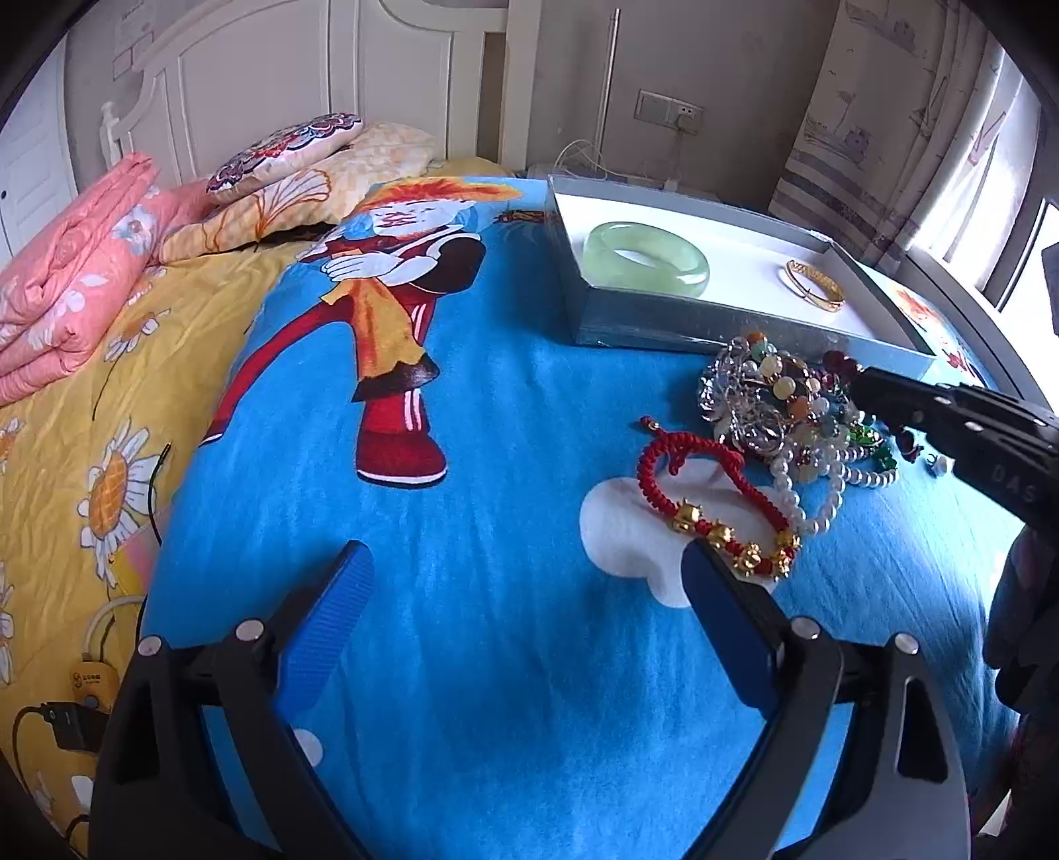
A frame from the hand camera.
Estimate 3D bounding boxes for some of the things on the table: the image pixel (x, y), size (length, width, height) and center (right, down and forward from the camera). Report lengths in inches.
- white pearl bracelet: [789, 501]; [1.5, 1.4, 0.7]; [4.4, 1.0, 5.3] in

